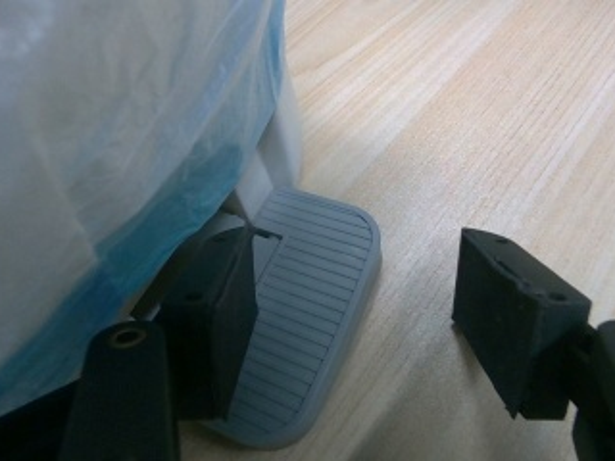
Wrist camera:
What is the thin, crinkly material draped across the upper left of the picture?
A plastic bag
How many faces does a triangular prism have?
A triangular prism has five faces.
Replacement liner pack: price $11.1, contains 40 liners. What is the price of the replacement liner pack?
The replacement liner pack costs $11.1.
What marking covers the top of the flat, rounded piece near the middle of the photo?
It is covered in thin parallel grooves.
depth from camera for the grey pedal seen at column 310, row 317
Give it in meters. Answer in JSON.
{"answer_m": 0.108}
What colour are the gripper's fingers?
Black
